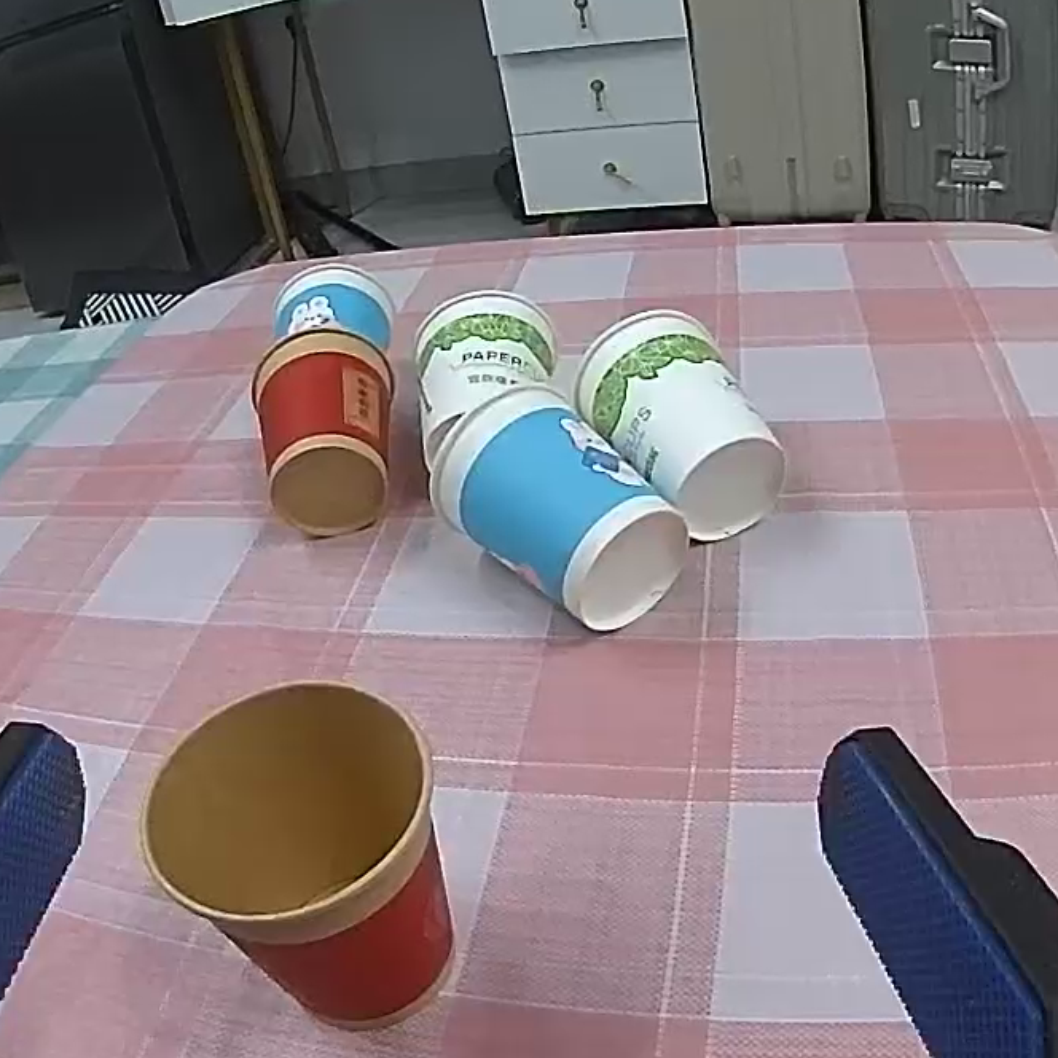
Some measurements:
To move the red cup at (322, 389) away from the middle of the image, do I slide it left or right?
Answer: Left.
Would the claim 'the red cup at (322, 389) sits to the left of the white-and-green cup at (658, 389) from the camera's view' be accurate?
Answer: Yes.
